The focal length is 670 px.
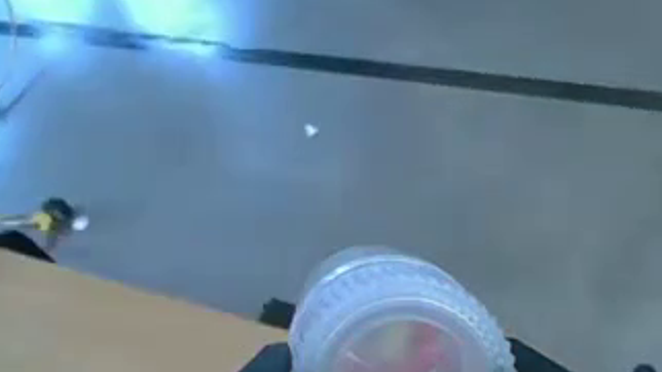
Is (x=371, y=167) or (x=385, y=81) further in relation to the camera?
(x=385, y=81)

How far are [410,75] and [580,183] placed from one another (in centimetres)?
62.9

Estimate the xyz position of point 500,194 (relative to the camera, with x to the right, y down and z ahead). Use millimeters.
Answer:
(418, 23, 1650)

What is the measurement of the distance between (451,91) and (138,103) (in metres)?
0.989

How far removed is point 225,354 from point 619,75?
175.7 cm

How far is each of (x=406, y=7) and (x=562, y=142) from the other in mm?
787

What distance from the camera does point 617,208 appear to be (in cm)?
155.8

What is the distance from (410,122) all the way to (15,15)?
174.2 centimetres

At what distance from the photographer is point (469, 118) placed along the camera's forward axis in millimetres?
1845

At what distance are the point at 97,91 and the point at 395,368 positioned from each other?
2.333 meters

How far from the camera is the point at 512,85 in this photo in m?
1.902

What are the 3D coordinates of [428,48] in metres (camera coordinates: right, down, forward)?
(0.298, -0.414, 2.086)

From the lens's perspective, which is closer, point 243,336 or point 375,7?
point 243,336

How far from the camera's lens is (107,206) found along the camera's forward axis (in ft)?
6.188

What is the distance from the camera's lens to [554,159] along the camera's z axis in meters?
1.694

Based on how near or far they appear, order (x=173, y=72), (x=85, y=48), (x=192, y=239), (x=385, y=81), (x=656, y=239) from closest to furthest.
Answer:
1. (x=656, y=239)
2. (x=192, y=239)
3. (x=385, y=81)
4. (x=173, y=72)
5. (x=85, y=48)

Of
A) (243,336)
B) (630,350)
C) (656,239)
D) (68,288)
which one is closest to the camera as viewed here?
(243,336)

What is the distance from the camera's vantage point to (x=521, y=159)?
1714mm

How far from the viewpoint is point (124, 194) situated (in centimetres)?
190.7

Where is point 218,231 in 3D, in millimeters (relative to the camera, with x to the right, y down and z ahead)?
(-292, 121, 1742)

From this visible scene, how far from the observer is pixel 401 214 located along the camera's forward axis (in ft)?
5.458

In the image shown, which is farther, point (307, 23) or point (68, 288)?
point (307, 23)

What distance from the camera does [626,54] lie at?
74.99 inches
